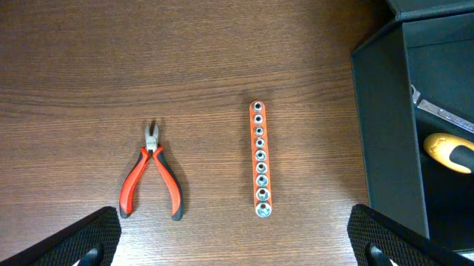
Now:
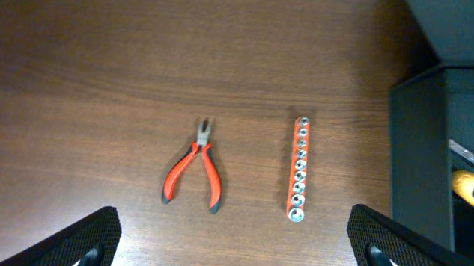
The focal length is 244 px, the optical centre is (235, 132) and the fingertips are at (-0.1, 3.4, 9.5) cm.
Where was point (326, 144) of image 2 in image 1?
[289, 126]
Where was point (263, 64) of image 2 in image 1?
[206, 47]
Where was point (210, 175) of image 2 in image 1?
[166, 181]
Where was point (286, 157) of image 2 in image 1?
[247, 148]
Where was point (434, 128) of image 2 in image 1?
[397, 93]
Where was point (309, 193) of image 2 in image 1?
[277, 182]
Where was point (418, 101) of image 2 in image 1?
[379, 64]
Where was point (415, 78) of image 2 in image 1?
[372, 37]
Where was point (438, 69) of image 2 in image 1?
[395, 23]
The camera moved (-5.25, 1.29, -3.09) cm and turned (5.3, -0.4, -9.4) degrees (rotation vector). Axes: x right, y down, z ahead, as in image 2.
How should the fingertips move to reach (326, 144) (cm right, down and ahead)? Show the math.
In image 1: (289, 126)
Lens distortion: small
Without the rotation = (289, 126) rotated by (-5.3, 0.4, 9.4) degrees = (289, 158)
Shift in x = 289 - 326 = -37 px
Pixels from centre = 289 - 235 = 54 px
Depth = (focal length · move right - pixels from centre · move ahead) / shift = (244 · (-5.25) - 54 · (-3.09)) / (-37) = (-1281 - (-166.86)) / (-37) = -1114.14 / (-37) = 30.1 cm
Right of the camera = (x - centre x) · depth / focal length = (326 - 235) · 30.1 / 244 = 11.2 cm
Down from the camera = (y - centre y) · depth / focal length = (144 - 132) · 30.1 / 244 = 1.5 cm
From the fingertips = (right, down, depth) - fingertips = (11.2, 1.5, 30.1) - (-0.1, 3.4, 9.5) = (11.3, -1.9, 20.6) cm
Between the fingers? no
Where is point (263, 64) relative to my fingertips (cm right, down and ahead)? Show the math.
In image 1: (206, 47)
Lens distortion: small
Without the rotation = (206, 47) rotated by (-5.3, 0.4, 9.4) degrees = (221, 68)
Shift in x = 221 - 263 = -42 px
Pixels from centre = 221 - 235 = -14 px
Depth = (focal length · move right - pixels from centre · move ahead) / shift = (244 · (-5.25) - (-14) · (-3.09)) / (-42) = (-1281 - 43.26) / (-42) = -1324.26 / (-42) = 31.5 cm
Right of the camera = (x - centre x) · depth / focal length = (263 - 235) · 31.5 / 244 = 3.6 cm
Down from the camera = (y - centre y) · depth / focal length = (64 - 132) · 31.5 / 244 = -8.8 cm
From the fingertips = (right, down, depth) - fingertips = (3.6, -8.8, 31.5) - (-0.1, 3.4, 9.5) = (3.7, -12.2, 22.0) cm
Between the fingers? no
